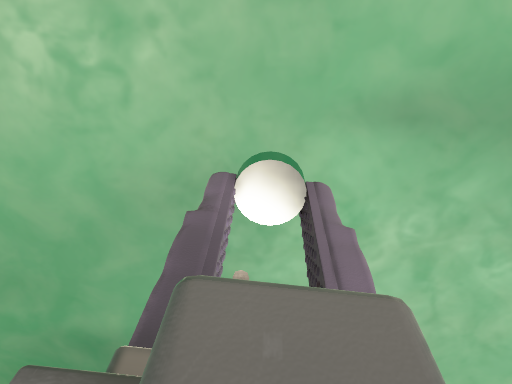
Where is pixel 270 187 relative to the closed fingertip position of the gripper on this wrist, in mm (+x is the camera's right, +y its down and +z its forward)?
(0, -3, -12)

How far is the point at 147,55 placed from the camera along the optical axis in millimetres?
279

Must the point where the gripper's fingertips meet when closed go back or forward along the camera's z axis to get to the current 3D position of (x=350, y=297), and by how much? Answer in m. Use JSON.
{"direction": "back", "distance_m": 0.120}

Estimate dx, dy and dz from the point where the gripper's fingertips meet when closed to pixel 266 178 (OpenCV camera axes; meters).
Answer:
(-0.001, -0.006, -0.014)

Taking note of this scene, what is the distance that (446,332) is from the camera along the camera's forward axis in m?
0.38

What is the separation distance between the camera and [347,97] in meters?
0.28

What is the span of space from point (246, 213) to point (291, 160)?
0.03 meters

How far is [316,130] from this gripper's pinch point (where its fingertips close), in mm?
144

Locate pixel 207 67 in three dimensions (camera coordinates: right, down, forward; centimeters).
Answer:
(-3.6, -9.2, 28.0)

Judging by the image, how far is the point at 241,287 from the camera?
0.05 metres

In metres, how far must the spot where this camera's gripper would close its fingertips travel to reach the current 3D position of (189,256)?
0.07

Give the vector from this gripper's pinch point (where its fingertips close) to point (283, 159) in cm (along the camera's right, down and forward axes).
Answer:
(0.5, -1.4, -1.4)

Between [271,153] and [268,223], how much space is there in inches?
1.18

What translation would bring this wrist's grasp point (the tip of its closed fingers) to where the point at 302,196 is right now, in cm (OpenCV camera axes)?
(1.3, 0.1, -1.1)

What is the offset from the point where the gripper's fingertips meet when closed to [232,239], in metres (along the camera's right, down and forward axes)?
(-0.027, 0.042, 0.176)

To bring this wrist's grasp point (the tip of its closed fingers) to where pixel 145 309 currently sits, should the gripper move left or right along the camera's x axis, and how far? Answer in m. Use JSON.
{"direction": "left", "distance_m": 0.031}

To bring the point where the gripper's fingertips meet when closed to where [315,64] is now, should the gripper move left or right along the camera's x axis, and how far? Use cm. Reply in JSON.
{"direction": "right", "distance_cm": 3.7}

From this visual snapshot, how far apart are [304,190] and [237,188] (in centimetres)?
2.8

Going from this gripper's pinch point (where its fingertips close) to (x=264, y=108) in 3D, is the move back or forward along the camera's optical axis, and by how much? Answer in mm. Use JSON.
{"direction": "forward", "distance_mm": 123}

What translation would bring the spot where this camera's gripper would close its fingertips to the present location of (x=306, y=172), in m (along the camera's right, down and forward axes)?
(0.036, -0.017, 0.145)
